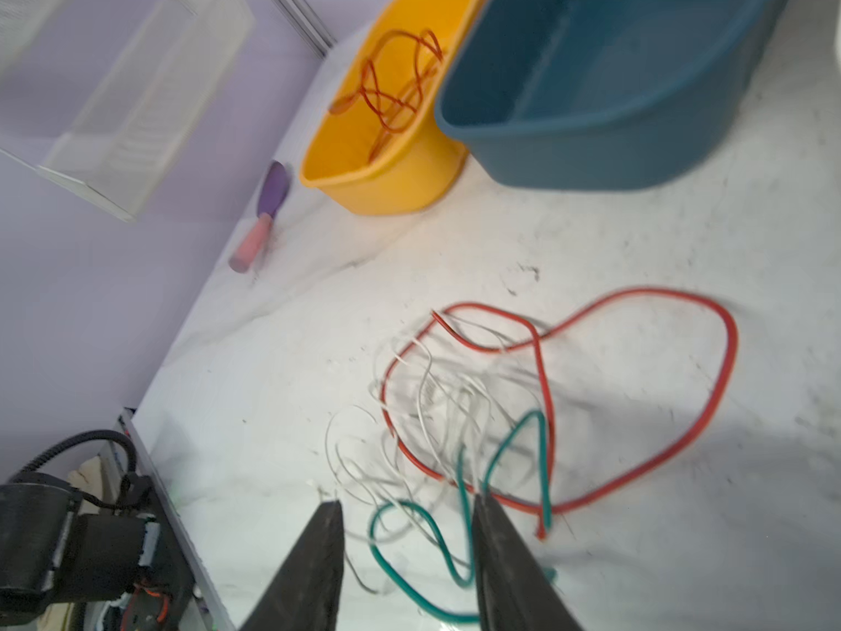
Should the blue tray at [592, 88] go left or right, in this view, to end up in line with the gripper? Answer: left
To get the yellow tray at [412, 173] over to the blue tray at [592, 88], would it have to go right or left in the image? Answer: right
Would the gripper's fingertips pass the yellow tray at [412, 173] on a forward move of 100 millimeters? Reply YES or NO. Answer: NO
